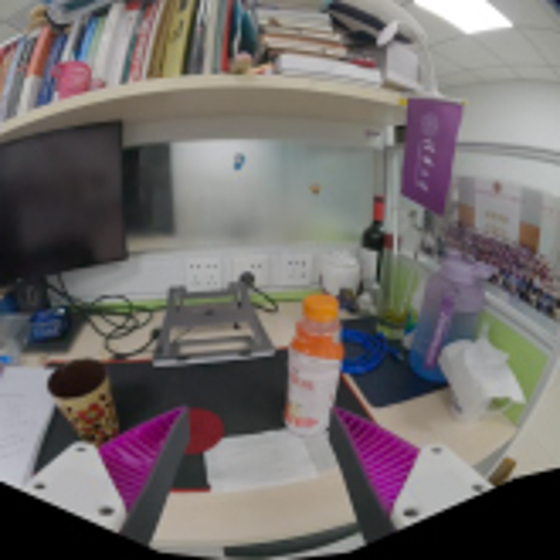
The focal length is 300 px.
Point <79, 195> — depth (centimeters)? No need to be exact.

50 cm

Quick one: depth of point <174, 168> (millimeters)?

622 mm

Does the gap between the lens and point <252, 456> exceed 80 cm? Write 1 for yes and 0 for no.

0

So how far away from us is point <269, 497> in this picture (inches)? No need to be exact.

11 in

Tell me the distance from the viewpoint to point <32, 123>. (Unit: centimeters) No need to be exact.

32 cm

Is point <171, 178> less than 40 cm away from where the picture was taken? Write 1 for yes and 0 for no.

0

